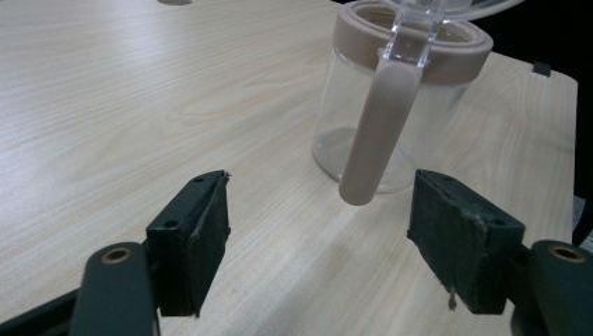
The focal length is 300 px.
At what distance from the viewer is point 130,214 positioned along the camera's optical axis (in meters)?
0.155

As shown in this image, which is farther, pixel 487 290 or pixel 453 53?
pixel 453 53

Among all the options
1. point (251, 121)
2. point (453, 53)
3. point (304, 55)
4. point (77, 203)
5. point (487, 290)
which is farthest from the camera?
point (304, 55)

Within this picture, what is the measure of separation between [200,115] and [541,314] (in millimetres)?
220

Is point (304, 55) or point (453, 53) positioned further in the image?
point (304, 55)

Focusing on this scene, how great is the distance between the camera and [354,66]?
15.1 cm

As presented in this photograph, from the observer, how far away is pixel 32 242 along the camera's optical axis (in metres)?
0.136

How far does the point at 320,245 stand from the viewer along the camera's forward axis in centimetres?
15.7

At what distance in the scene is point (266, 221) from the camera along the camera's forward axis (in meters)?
0.163

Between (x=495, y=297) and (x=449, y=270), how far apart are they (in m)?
0.012

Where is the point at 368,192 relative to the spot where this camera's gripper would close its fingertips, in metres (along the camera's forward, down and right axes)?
(0.029, 0.004, 0.024)

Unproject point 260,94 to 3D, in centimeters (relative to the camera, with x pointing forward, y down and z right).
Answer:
(26.5, -6.4, -3.1)

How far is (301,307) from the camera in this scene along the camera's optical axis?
0.433 feet

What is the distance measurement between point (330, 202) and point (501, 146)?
0.566ft

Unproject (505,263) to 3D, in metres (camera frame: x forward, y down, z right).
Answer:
(0.067, 0.021, 0.047)

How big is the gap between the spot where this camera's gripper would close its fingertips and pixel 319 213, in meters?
0.062

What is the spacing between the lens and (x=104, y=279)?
0.187ft

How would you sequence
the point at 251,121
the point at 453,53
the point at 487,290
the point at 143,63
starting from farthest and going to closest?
1. the point at 143,63
2. the point at 251,121
3. the point at 453,53
4. the point at 487,290

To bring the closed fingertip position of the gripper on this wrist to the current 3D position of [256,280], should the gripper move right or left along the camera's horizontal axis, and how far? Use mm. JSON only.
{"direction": "left", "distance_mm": 28}

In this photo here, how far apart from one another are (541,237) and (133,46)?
37.1 cm

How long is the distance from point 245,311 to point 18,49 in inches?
12.16

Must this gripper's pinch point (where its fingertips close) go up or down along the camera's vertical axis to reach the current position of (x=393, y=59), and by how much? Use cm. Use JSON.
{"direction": "up", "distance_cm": 5.0}

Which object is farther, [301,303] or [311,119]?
[311,119]

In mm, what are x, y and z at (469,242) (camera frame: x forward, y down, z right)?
(72, 18, 41)

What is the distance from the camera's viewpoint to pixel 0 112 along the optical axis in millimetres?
199

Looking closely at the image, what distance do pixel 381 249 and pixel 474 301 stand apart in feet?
0.295

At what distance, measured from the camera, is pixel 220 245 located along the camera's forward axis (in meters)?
0.091
